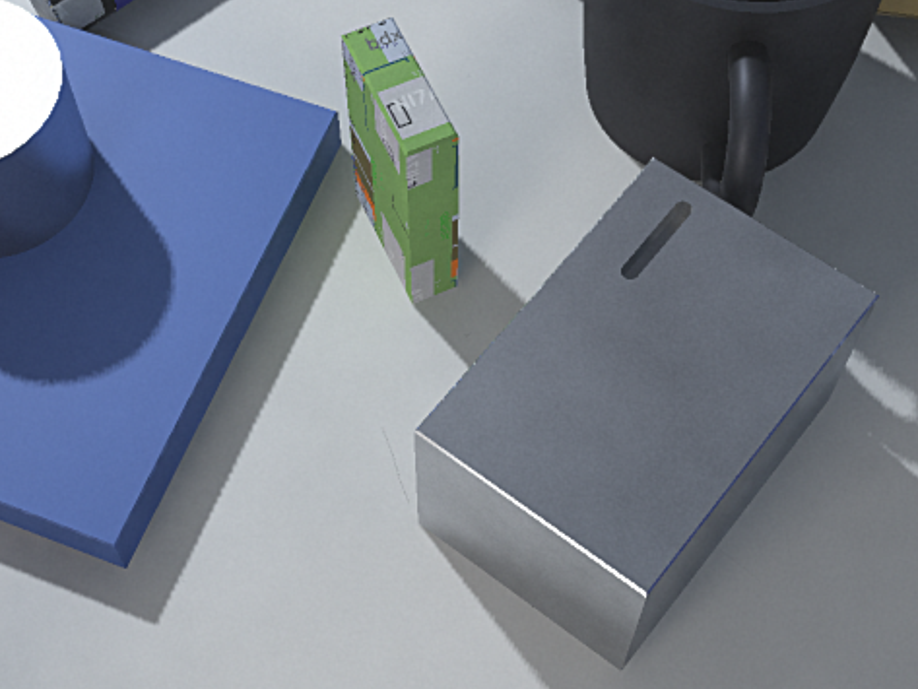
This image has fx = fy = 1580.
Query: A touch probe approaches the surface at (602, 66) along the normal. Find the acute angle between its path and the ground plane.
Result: About 4°
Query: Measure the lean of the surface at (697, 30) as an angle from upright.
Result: About 0°
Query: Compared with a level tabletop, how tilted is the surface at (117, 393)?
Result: About 0°
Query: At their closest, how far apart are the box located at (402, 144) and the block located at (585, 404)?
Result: About 1.4 in
